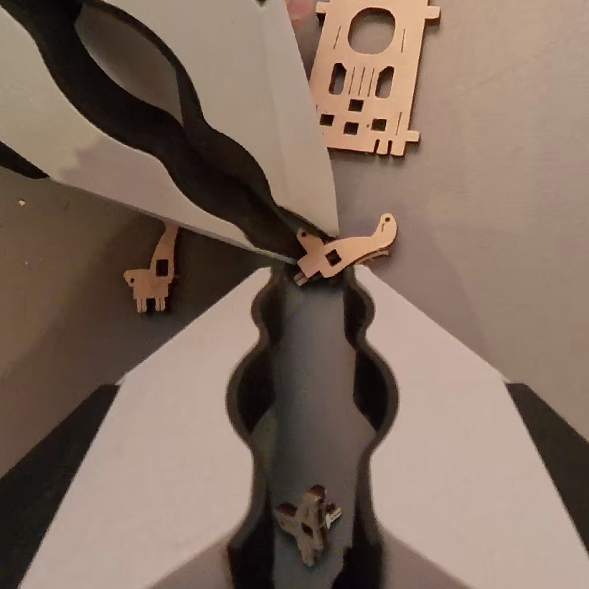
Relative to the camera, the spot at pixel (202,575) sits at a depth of 6.6 cm.
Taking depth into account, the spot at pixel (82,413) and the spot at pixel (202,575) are 3.4 cm apart.
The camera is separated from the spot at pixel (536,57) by 14.8 cm.
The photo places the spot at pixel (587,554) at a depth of 6.5 cm.
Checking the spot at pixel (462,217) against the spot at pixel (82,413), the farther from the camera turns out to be the spot at pixel (462,217).
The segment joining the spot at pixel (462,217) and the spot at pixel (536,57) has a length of 4.4 cm.
